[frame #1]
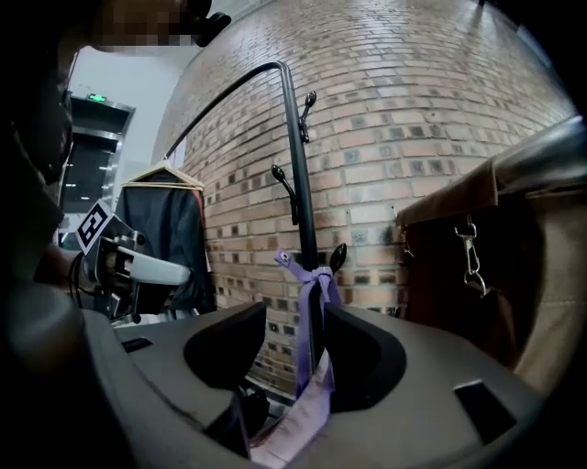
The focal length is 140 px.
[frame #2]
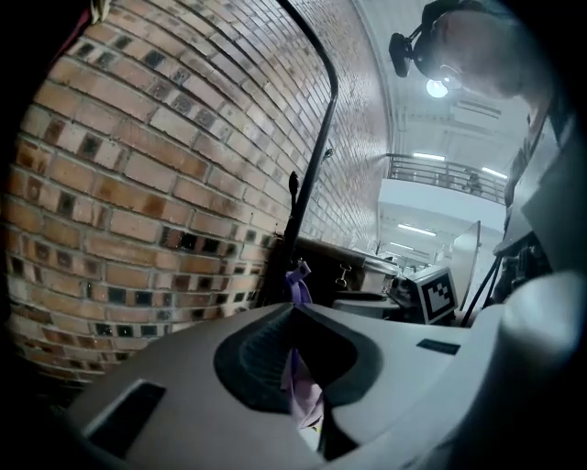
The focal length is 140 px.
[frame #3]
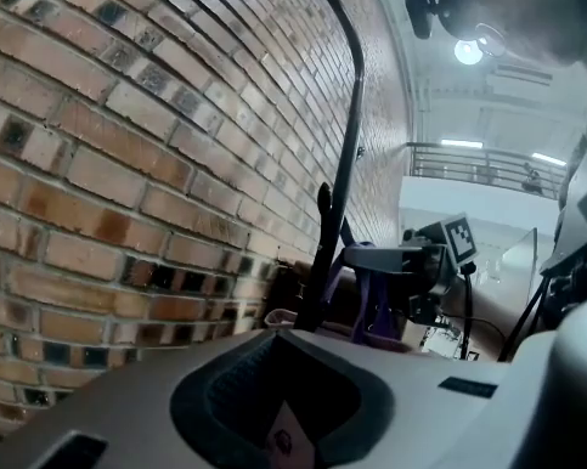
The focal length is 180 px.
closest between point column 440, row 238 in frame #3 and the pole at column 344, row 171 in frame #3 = point column 440, row 238 in frame #3
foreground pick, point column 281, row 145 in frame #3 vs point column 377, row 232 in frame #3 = point column 281, row 145 in frame #3
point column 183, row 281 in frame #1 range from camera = 137 mm
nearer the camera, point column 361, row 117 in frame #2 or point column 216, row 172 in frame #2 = point column 216, row 172 in frame #2
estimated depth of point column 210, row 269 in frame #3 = 368 mm
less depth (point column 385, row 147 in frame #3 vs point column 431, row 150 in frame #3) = point column 385, row 147 in frame #3
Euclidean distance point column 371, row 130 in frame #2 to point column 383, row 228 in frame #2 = 4132 mm
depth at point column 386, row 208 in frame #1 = 353 mm
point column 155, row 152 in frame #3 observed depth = 240 mm
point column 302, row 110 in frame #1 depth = 442 mm
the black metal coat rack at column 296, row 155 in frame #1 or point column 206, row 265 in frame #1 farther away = point column 206, row 265 in frame #1
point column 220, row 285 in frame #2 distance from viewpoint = 424 mm
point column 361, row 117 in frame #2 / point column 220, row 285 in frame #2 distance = 1827 mm
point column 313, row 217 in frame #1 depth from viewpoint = 209 mm
